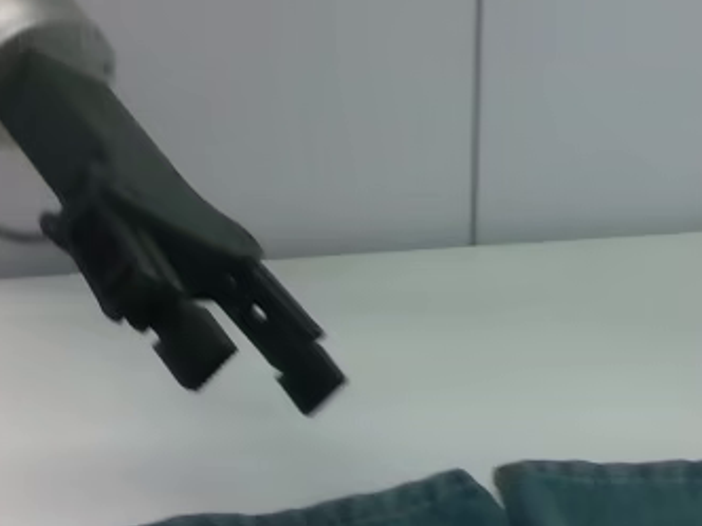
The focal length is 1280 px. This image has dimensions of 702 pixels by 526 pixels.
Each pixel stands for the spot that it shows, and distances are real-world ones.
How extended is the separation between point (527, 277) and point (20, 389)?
0.316 metres

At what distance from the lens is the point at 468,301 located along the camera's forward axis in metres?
0.759

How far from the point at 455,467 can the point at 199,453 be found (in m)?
0.117

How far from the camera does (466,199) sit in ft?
2.811

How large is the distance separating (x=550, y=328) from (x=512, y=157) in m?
0.173

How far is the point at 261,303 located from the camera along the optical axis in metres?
0.453

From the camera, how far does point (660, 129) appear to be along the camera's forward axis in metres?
0.863

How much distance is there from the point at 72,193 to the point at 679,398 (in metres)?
0.326

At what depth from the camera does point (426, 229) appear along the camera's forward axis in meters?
0.859

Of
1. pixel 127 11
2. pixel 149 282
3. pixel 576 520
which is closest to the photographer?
pixel 149 282

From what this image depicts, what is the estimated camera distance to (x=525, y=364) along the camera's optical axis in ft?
2.187

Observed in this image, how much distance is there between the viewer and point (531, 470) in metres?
0.532

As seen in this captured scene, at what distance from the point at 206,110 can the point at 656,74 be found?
29.8cm

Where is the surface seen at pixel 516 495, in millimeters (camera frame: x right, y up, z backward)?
(67, -94, -511)

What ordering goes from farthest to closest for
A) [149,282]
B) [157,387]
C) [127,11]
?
[127,11], [157,387], [149,282]

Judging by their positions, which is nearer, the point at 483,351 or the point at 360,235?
the point at 483,351

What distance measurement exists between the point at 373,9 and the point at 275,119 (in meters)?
0.092

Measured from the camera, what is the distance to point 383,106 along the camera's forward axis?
2.701ft

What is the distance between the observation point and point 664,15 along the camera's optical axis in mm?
833

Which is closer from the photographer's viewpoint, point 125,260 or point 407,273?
point 125,260

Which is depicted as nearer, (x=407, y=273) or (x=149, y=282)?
(x=149, y=282)

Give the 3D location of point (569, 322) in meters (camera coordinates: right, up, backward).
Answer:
(0.125, -0.034, -0.722)

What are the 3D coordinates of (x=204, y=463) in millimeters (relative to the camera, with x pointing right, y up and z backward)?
(-65, -89, -567)
